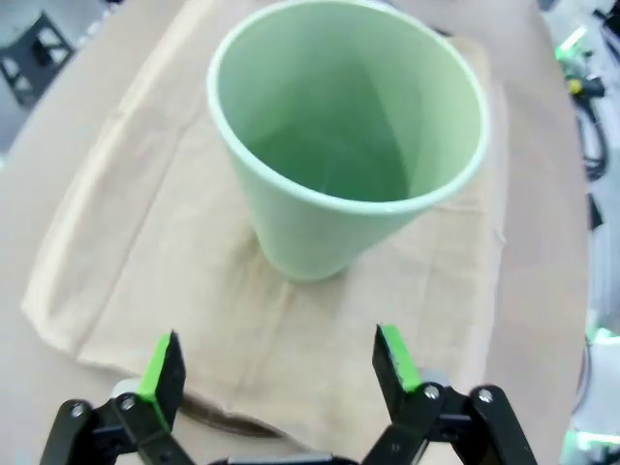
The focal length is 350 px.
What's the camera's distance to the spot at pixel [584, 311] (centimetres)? Approx. 25.8 centimetres
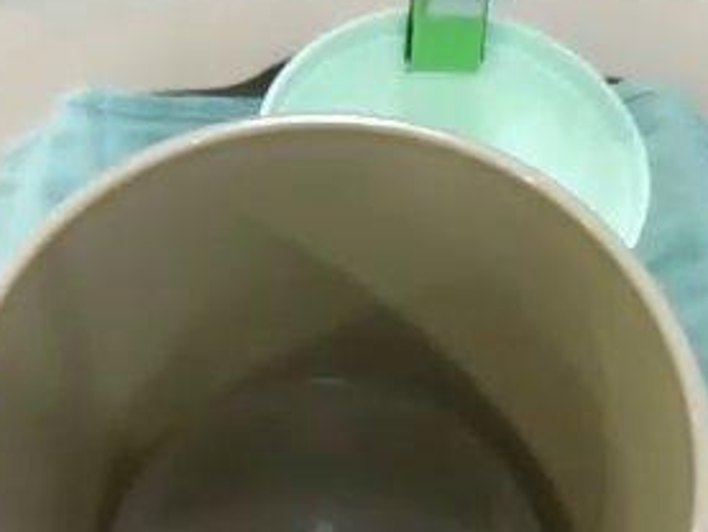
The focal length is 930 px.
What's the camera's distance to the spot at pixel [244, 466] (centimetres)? Approx. 16.0 centimetres
